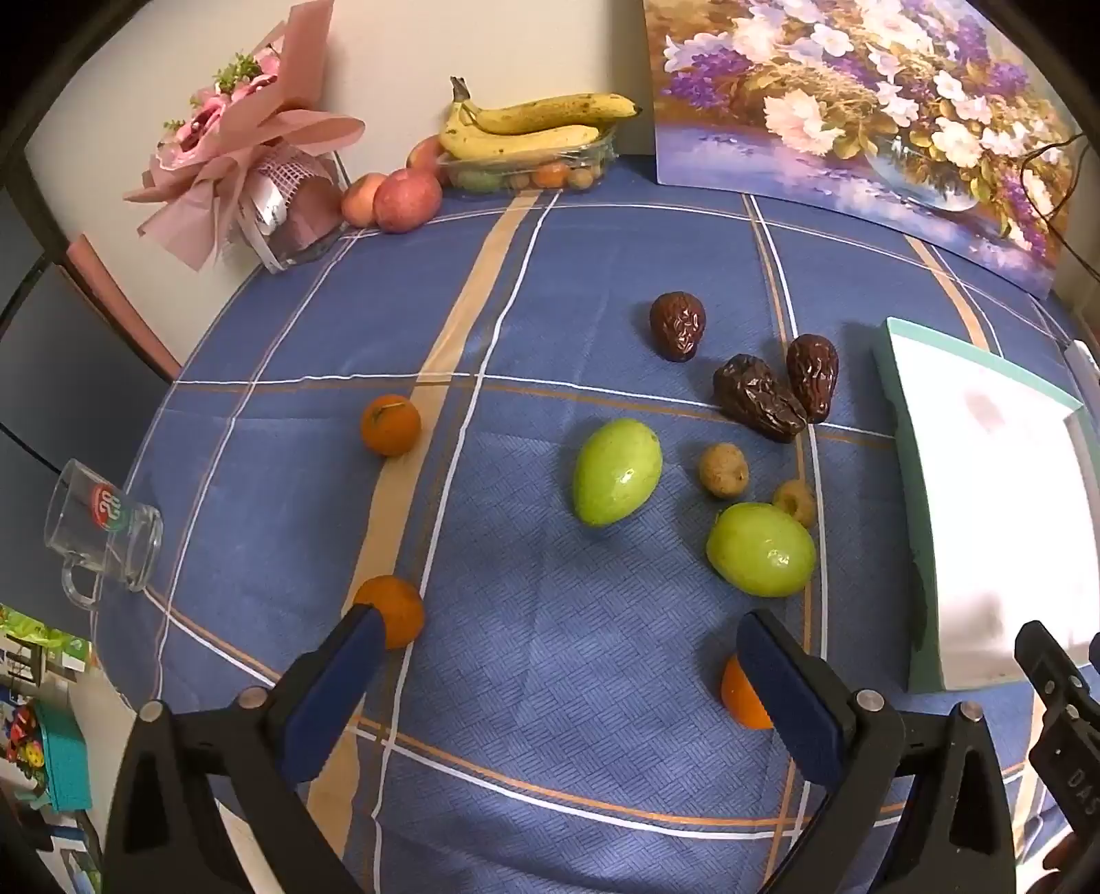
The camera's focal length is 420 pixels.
[request] Listing them left to right as the camera sees them, which should I name first, the green mango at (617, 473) or the small orange at (399, 603)?
[reply] the small orange
[request] Scanning the image like a line of English text, which would you come to first, the green mango or the small orange at (399, 603)?
[reply] the small orange
